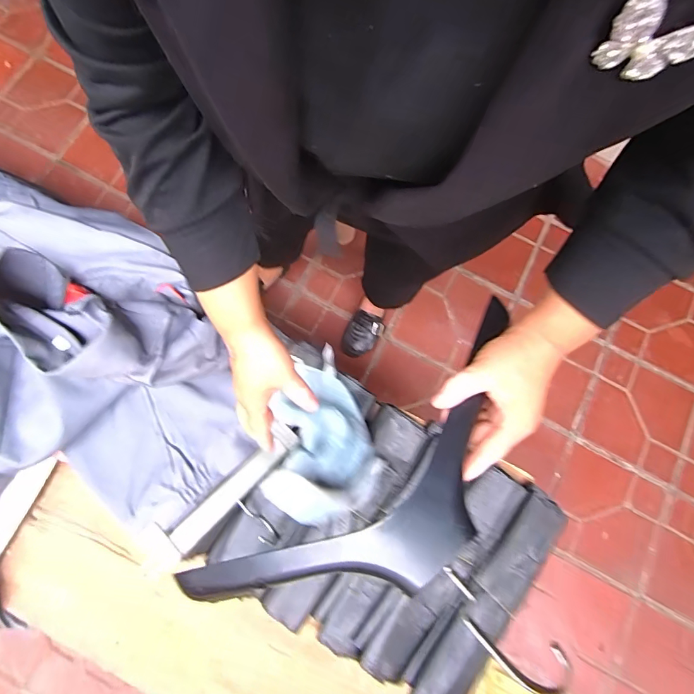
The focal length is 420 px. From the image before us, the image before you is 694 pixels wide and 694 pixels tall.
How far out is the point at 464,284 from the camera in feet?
4.508

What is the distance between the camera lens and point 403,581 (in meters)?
0.366

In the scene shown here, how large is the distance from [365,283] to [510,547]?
0.664 m

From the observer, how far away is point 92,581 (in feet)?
2.206

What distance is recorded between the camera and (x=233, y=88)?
193 mm

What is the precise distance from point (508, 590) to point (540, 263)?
3.172 feet

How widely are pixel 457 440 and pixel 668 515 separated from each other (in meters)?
1.317

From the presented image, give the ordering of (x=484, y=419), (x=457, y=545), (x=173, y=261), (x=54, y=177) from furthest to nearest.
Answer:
(x=54, y=177), (x=173, y=261), (x=484, y=419), (x=457, y=545)

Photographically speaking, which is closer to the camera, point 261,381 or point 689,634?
point 261,381

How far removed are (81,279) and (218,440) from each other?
0.335 meters

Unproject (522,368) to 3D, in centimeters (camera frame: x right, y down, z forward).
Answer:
(15.1, 1.6, 38.0)

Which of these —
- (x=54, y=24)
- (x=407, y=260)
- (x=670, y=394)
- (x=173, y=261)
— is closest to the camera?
(x=54, y=24)

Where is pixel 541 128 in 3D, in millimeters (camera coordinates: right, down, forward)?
(89, -102, 190)

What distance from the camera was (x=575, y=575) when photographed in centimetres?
133.9

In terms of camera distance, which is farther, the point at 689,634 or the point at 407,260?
the point at 689,634

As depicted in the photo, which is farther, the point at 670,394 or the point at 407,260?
the point at 670,394

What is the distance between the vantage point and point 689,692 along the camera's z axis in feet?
4.432

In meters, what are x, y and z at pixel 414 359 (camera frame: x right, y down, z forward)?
(0.198, 0.028, 1.304)

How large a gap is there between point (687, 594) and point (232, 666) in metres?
1.338

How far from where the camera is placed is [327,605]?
0.670 meters

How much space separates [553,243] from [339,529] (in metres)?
1.105

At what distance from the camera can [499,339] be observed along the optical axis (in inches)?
15.65

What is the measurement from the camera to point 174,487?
615mm
